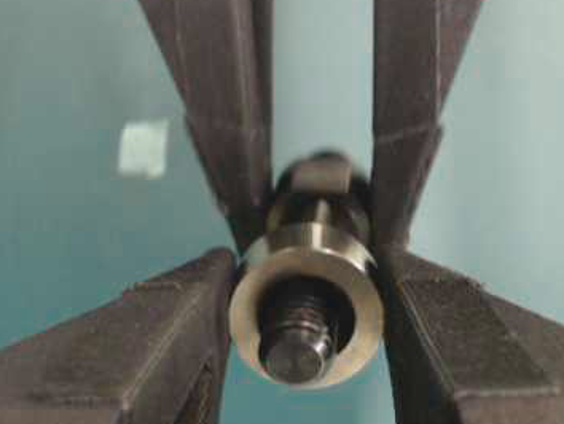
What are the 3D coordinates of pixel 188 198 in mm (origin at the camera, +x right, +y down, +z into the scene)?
(-24, -3, 263)

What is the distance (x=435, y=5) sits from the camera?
5.72 inches

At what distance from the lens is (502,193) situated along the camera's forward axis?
0.27 meters

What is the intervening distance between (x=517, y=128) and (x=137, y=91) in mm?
106

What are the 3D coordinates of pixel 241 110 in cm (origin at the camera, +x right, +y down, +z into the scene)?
(-0.6, -1.5, 15.4)

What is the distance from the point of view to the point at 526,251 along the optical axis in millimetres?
266

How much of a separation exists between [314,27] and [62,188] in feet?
0.29

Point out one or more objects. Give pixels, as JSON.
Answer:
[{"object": "washer", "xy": [306, 311]}]

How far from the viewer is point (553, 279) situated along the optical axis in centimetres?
26.3

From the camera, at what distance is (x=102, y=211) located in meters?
0.26

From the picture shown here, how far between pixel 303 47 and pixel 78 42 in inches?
2.47

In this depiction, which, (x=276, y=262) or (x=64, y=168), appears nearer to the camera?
(x=276, y=262)

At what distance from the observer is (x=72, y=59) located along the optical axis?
28.0cm

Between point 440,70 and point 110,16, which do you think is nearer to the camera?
point 440,70

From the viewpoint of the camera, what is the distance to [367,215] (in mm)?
159

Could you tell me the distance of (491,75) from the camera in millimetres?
291

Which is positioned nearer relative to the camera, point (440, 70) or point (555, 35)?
point (440, 70)

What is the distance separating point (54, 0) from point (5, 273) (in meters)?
0.09
